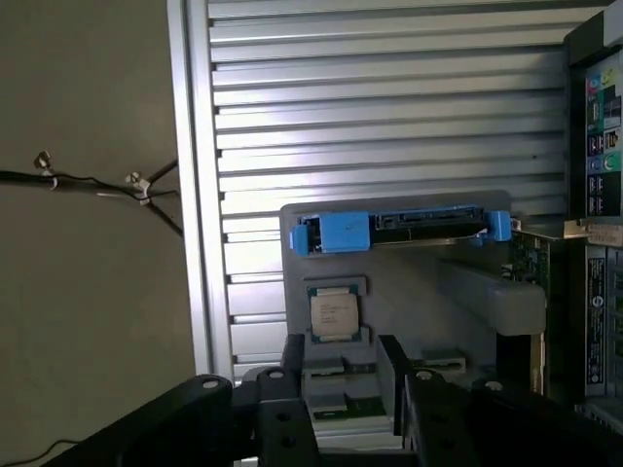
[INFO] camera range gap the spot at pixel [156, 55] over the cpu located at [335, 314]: 78 cm.
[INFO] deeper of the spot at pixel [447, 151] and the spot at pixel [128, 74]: The spot at pixel [128, 74].
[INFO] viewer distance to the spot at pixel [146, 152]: 113 cm.
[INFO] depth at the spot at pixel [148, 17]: 111 cm.
